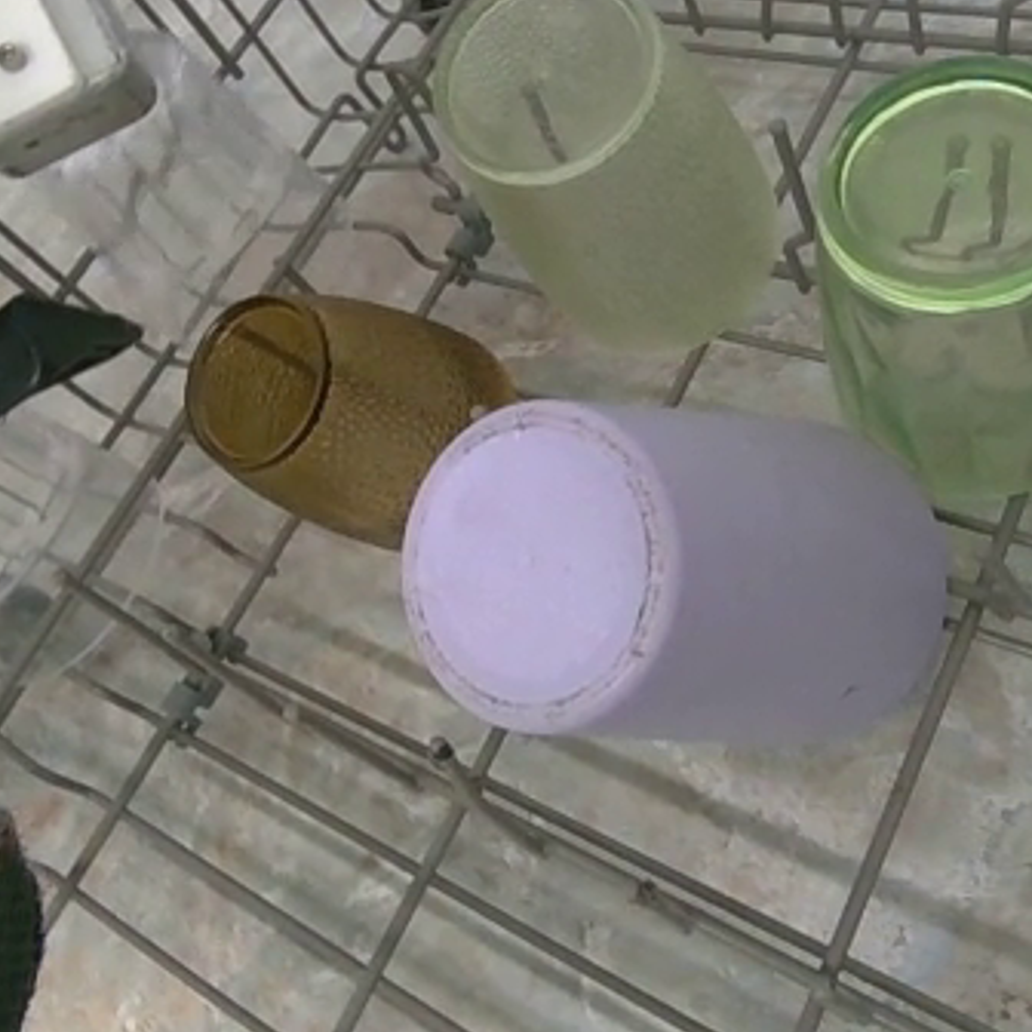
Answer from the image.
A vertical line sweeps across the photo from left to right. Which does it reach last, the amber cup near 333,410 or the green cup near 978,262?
The green cup

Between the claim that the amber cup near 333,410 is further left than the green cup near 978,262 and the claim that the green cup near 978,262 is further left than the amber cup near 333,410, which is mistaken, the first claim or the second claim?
The second claim

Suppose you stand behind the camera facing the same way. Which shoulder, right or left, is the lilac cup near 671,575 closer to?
Right

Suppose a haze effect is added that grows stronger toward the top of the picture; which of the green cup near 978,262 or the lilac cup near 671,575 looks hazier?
The green cup

